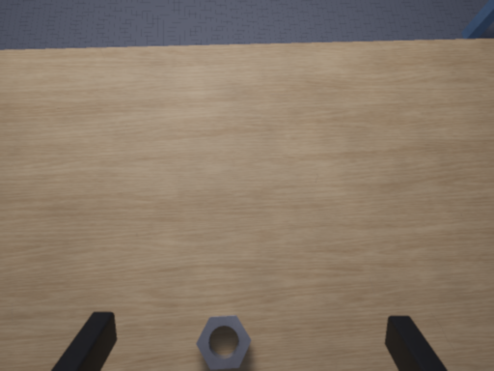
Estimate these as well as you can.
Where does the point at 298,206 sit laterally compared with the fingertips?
Approximately 46 millimetres to the right.
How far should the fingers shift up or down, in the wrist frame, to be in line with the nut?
Just 123 millimetres down.
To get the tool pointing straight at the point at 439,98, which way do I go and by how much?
Correction is 207 millimetres to the right and 73 millimetres up.
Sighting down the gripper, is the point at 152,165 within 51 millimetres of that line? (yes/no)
no
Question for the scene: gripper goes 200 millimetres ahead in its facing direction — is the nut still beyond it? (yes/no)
no
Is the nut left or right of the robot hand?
The nut? left.
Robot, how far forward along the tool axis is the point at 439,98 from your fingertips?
298 millimetres along the approach axis.
